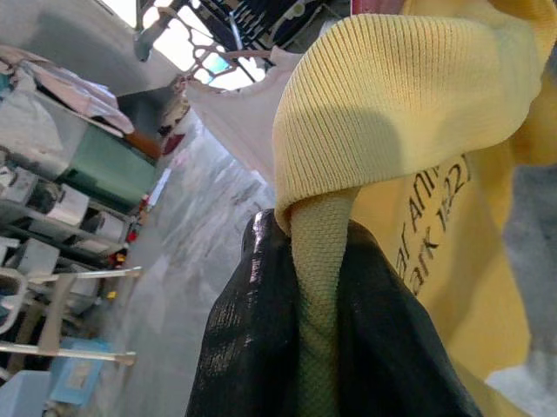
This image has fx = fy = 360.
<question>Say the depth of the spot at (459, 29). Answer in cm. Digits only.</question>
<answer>8.6</answer>
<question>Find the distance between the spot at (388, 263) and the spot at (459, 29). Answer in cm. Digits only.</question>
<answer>6.3</answer>
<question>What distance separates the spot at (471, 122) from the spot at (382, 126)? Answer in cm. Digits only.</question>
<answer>4.4</answer>
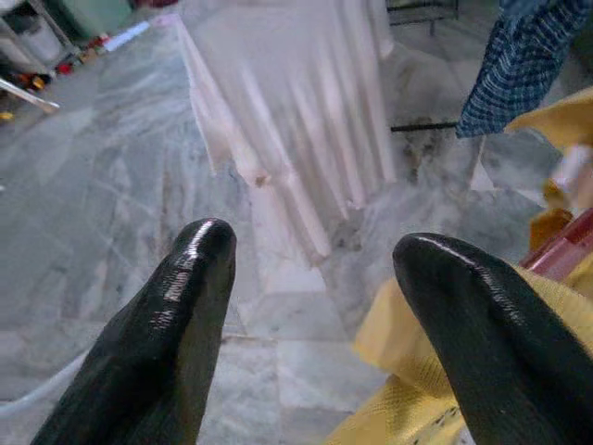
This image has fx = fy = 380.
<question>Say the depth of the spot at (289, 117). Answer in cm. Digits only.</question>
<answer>67.1</answer>
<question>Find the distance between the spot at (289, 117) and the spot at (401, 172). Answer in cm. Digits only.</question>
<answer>56.4</answer>
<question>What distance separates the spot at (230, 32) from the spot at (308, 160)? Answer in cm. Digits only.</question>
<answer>30.4</answer>
